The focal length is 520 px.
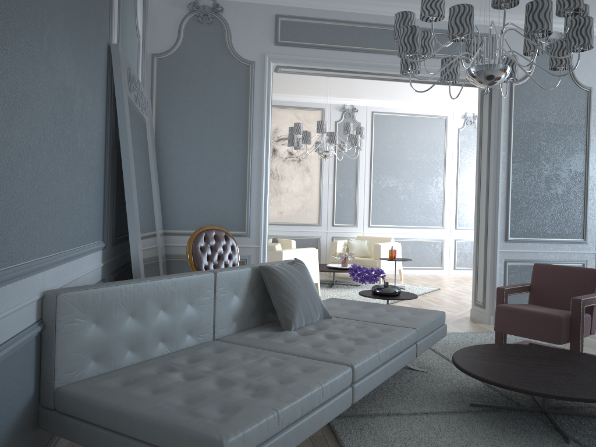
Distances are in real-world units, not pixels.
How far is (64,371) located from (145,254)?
1.40m

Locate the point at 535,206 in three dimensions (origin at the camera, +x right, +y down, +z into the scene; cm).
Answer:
(215, -7, 467)

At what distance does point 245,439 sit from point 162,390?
0.41m

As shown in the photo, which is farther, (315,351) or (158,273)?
(158,273)

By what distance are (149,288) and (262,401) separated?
69 cm

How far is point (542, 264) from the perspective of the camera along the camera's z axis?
12.5ft

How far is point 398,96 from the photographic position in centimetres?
783

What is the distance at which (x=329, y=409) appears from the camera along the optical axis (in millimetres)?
1817

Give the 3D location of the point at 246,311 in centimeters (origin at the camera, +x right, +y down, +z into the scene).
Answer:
(-26, 48, 256)

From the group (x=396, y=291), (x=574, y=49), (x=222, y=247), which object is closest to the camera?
(x=574, y=49)

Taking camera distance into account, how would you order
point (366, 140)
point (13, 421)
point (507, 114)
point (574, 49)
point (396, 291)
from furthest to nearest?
point (366, 140), point (507, 114), point (396, 291), point (574, 49), point (13, 421)

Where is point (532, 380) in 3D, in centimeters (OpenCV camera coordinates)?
(105, 74, 230)

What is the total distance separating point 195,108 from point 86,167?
6.66 feet

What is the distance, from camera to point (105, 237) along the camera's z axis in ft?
8.74

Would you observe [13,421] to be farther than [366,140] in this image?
No

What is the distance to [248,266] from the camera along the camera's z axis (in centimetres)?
260

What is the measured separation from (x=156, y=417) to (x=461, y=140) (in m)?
7.84

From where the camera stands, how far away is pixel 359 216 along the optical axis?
8.17 metres

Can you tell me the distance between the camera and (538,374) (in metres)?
2.39

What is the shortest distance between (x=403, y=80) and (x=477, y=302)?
217 cm

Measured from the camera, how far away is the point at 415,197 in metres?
8.32

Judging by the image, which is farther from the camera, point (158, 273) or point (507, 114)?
point (507, 114)

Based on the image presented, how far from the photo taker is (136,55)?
357 cm
